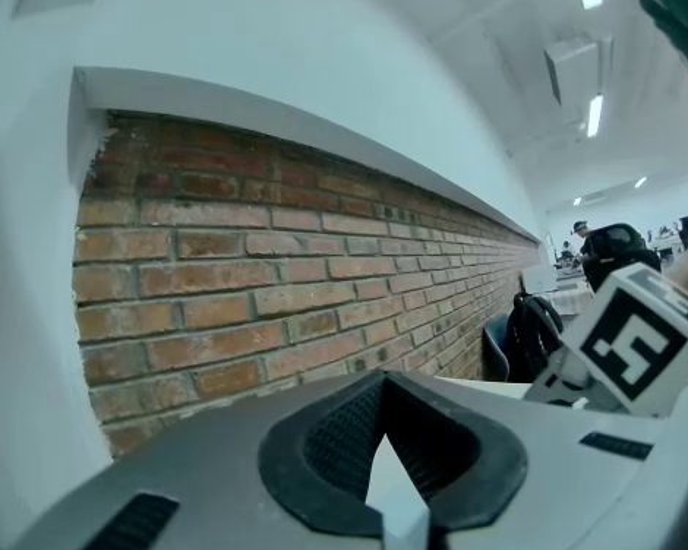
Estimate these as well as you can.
Quick one: the brick wall at <273, 277> nearer the lens than pixel <539, 164>? Format: JSON
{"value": true}
Quick one: pixel <365, 179> nearer the lens than pixel <546, 376>? Format: JSON
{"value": false}
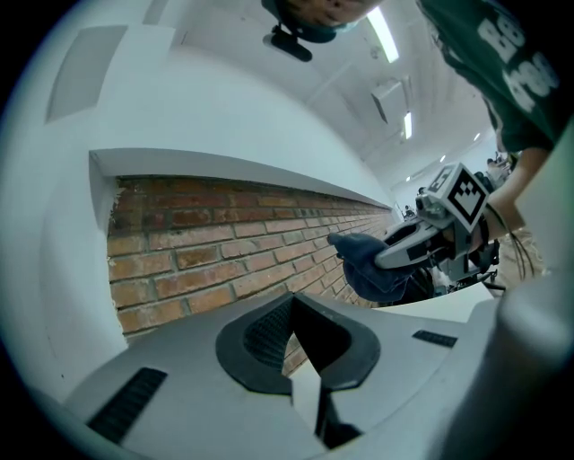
Quick one: pixel <208, 113> nearer the lens than the cloth at <367, 265>? Format: JSON
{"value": false}
Quick one: pixel <246, 285> nearer the lens than pixel <300, 109>? Format: JSON
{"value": true}
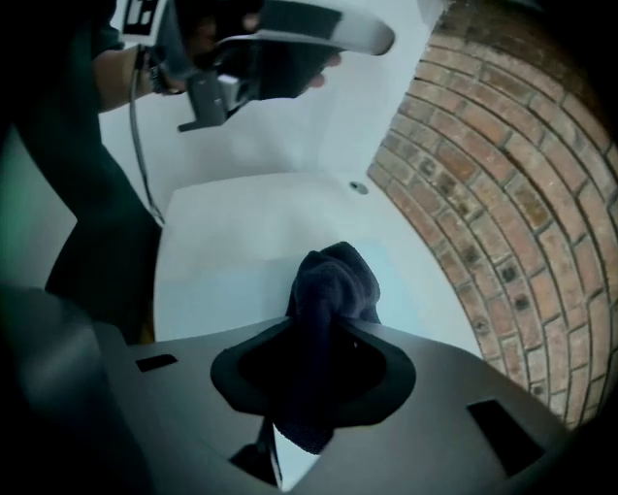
Quick one: pixel <348, 203> nearer the lens than the dark cloth at <334, 281>? Format: JSON
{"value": false}
Quick one: pixel <216, 176> nearer the lens than pixel <197, 280>? Format: JSON
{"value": false}
